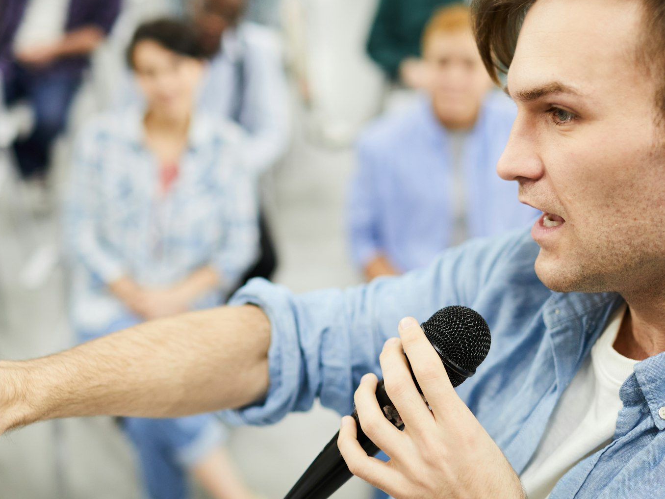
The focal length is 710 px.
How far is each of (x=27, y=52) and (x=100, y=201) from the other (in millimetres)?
1452

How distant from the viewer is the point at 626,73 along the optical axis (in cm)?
69

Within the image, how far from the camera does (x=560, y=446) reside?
0.82 metres

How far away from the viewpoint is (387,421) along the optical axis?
692 mm

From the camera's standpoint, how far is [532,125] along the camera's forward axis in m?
0.76

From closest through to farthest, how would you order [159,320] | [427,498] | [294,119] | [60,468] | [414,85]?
[427,498], [159,320], [60,468], [414,85], [294,119]

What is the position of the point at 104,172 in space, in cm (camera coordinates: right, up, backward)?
(-66, 22, -203)

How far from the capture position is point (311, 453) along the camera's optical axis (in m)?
2.09

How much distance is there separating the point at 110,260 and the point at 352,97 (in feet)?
9.45

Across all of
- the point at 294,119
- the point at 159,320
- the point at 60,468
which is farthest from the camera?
the point at 294,119

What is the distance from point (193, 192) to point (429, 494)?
153cm

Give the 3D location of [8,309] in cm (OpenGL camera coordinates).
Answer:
(-125, -23, -269)

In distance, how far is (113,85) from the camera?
4274 mm

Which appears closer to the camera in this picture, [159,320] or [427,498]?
[427,498]

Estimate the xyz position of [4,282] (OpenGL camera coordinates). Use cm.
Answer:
(-133, -14, -284)

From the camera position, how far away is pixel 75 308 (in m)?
2.00

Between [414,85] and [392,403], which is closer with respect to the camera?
[392,403]

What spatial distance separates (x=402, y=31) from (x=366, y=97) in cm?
134

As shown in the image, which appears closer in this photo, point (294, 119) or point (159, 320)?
point (159, 320)

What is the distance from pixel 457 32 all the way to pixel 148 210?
1.04 m

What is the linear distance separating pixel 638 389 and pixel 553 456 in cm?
13

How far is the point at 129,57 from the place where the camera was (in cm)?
213

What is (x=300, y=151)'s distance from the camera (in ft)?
13.2
